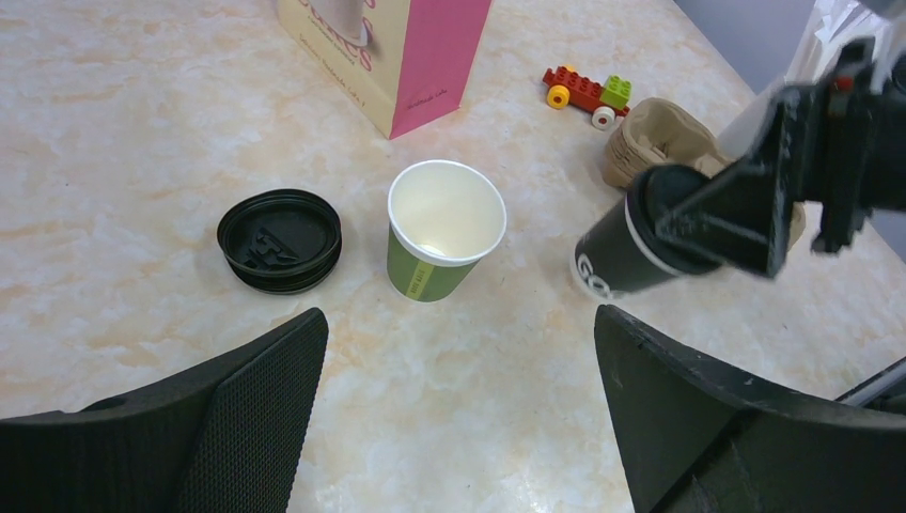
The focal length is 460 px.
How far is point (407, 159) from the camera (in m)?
0.493
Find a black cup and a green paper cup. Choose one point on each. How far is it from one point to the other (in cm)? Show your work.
Black cup: pixel (624, 262), depth ≈ 34.7 cm
Green paper cup: pixel (444, 202), depth ≈ 38.0 cm
Offset across the image ≈ 14.5 cm
Depth offset = 38.0 - 34.7 = 3.3 cm
Straight-line distance = √(offset across the image² + depth offset²) = √(14.5² + 3.3²) = 14.9 cm
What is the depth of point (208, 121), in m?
0.451
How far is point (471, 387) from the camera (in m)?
0.389
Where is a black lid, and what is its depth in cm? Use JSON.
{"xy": [278, 230], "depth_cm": 38.2}
